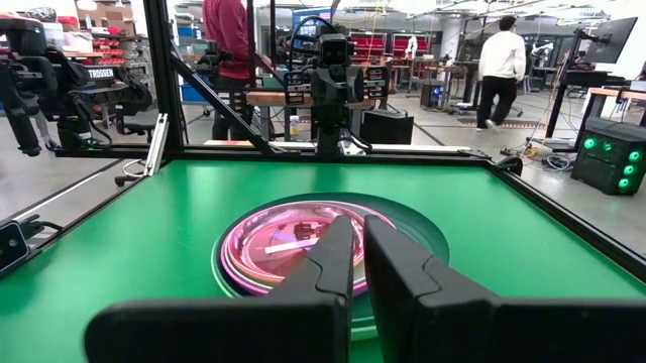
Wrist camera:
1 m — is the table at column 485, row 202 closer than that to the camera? Yes.
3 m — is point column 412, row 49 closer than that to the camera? No.
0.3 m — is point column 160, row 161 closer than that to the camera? No.
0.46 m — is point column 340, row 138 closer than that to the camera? No.
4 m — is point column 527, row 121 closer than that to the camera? No.
